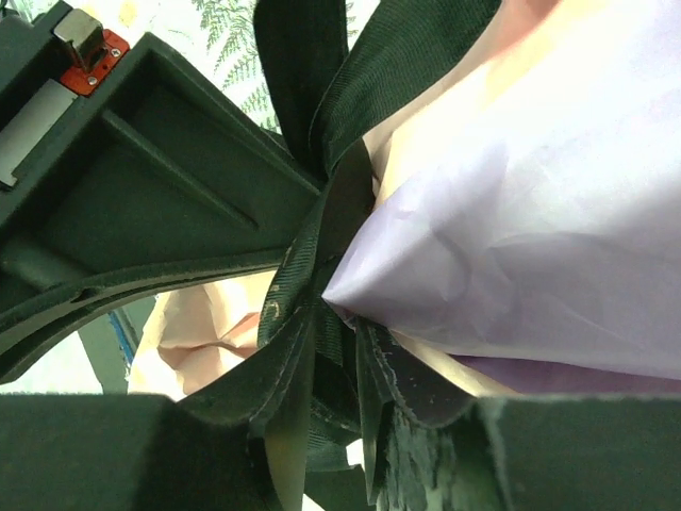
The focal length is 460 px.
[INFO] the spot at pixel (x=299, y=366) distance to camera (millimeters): 99
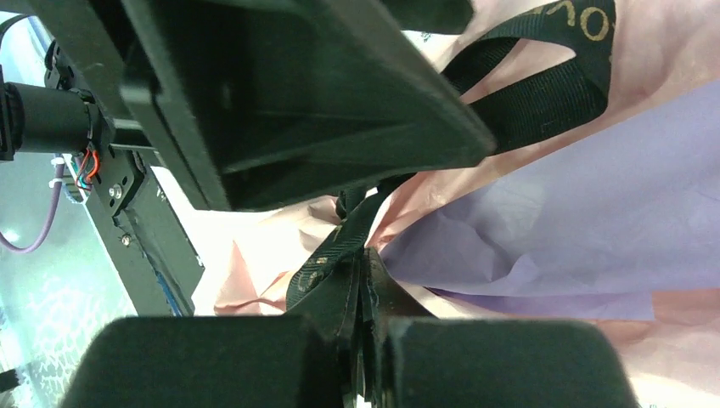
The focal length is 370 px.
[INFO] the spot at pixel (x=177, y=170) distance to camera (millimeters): 79
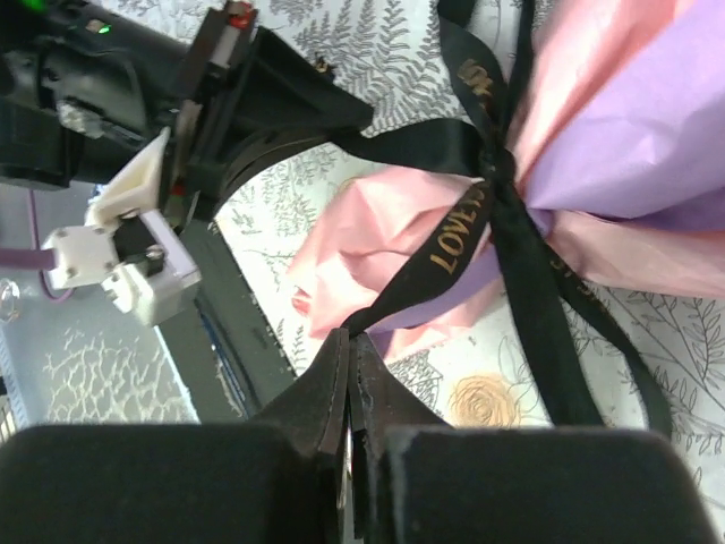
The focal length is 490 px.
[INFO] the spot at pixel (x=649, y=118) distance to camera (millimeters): 144
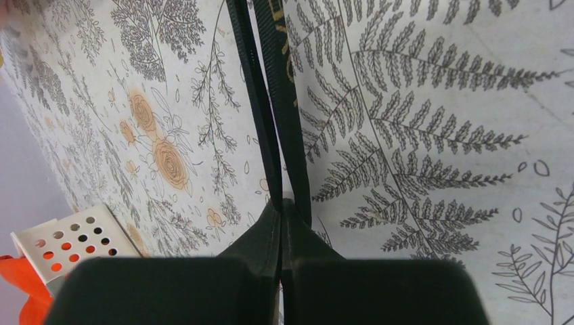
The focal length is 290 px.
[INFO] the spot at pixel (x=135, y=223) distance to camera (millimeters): 310
